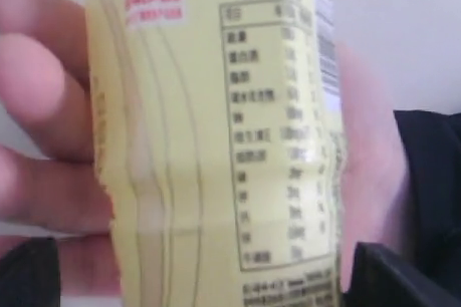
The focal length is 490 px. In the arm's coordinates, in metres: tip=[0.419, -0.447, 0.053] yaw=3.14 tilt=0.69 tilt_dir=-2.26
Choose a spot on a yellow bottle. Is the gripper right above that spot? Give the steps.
Yellow bottle: pixel (218, 179)
Where the gripper would land: (212, 276)
Offset right in the image ≈ -0.015 m
Offset up in the image ≈ 0.021 m
Image right, in the arm's axes = (cos(yaw), sin(yaw)) = (cos(3.14), sin(3.14)) = (-1.000, 0.002)
Image up, in the arm's axes = (-sin(yaw), cos(yaw)) = (-0.002, -1.000)
Move = offset right × image right + offset up × image up = -0.015 × (-1.000, 0.002) + 0.021 × (-0.002, -1.000) = (0.015, -0.021) m
Target = tip + move = (0.419, -0.447) + (0.015, -0.021) = (0.434, -0.468) m
Length of the move = √(0.015² + (-0.021)²) = 0.026 m
Lined up (within 0.02 m)? 0.026 ≥ 0.02, so no
